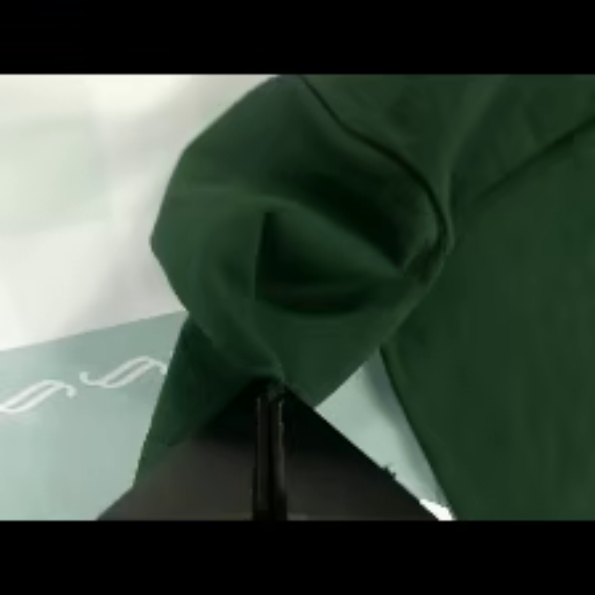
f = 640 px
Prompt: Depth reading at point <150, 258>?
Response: 23.9cm

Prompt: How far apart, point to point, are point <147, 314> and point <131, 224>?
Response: 3.4cm

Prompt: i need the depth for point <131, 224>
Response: 23.5cm

